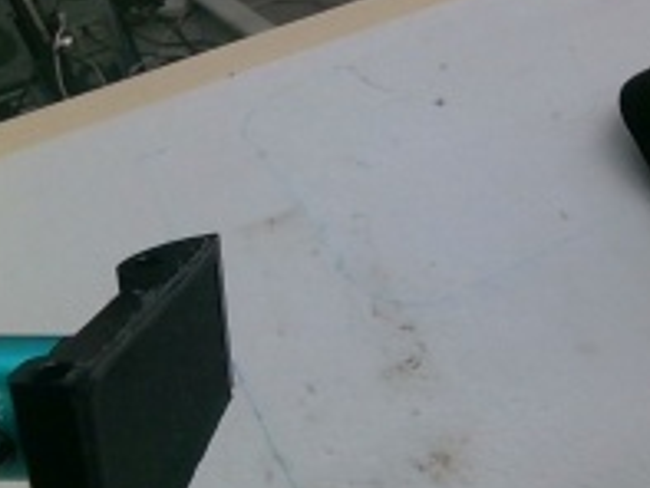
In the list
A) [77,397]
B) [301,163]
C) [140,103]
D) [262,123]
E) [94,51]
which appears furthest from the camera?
[94,51]

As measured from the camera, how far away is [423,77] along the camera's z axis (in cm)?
38.2

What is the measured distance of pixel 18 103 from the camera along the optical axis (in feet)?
4.708

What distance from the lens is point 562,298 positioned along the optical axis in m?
0.260

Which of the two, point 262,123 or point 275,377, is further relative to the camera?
point 262,123

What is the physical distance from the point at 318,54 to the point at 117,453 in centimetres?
36.5

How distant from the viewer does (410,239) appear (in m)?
0.298

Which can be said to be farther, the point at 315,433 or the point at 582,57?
the point at 582,57

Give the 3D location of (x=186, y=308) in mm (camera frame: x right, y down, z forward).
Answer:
(-17, 8, 91)

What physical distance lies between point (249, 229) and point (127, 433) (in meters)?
0.246

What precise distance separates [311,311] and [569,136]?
149 millimetres

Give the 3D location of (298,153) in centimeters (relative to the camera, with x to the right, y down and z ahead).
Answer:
(-1.2, -4.4, 35.3)

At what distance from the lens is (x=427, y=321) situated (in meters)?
0.265

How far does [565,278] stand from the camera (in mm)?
266

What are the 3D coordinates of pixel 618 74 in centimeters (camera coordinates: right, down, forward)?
(15.2, -8.8, 35.3)

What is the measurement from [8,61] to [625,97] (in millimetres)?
1310

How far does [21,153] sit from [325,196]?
0.171 metres

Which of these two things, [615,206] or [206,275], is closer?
[206,275]

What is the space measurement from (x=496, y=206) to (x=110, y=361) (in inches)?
9.77

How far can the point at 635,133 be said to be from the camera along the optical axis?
299mm

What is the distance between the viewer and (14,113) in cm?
144.4

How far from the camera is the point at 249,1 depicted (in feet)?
6.183

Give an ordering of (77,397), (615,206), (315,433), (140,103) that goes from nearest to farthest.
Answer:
(77,397), (315,433), (615,206), (140,103)
